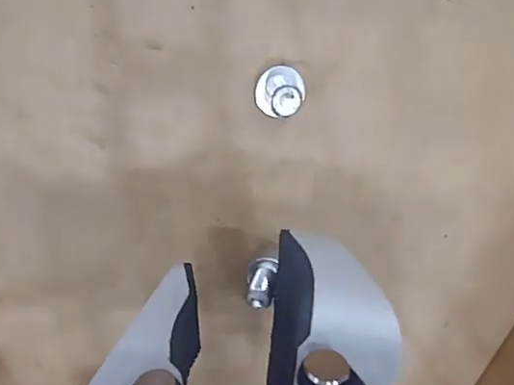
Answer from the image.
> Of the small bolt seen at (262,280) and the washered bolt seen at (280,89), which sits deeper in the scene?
the small bolt
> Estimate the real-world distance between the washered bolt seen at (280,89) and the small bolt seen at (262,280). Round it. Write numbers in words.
six centimetres
